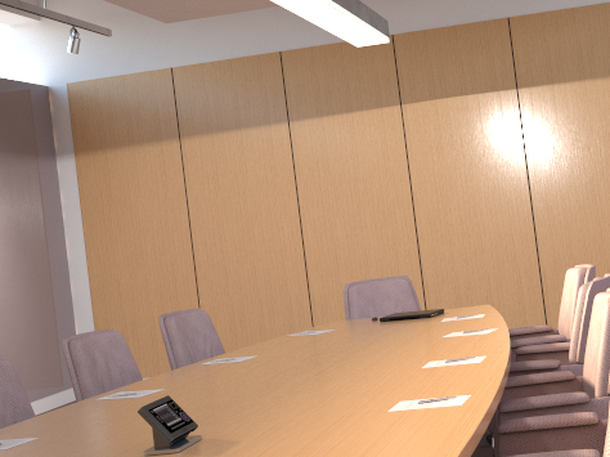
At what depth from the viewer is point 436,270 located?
411 inches

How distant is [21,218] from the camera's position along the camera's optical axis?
1072 centimetres

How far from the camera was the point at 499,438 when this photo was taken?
3.73 m

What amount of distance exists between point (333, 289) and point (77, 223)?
103 inches

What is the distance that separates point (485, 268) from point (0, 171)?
440 cm

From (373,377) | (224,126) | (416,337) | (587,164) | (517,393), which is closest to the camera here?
(373,377)

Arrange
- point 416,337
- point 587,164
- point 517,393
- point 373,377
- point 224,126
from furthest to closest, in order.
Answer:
1. point 224,126
2. point 587,164
3. point 416,337
4. point 517,393
5. point 373,377

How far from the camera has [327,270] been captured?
1072 cm

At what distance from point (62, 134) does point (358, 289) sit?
4.86 m

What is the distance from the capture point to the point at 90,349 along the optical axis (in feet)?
19.2

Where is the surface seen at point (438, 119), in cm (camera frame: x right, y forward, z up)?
(122, 1040, 100)

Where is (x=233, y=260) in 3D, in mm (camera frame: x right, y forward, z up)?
(-663, 10976, -300)

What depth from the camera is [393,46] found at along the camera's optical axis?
1049 cm

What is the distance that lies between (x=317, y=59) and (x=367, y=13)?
439 centimetres

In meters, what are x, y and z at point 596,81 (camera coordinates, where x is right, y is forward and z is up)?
(2.61, 9.98, 1.31)

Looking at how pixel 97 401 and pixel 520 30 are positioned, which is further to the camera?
pixel 520 30

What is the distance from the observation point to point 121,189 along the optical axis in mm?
11273

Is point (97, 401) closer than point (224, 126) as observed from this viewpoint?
Yes

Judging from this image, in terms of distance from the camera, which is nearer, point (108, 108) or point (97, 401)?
point (97, 401)

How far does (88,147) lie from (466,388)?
8.16 metres

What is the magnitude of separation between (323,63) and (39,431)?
23.0ft

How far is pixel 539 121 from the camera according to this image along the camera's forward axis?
33.2 ft

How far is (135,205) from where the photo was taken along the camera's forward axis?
36.9 feet
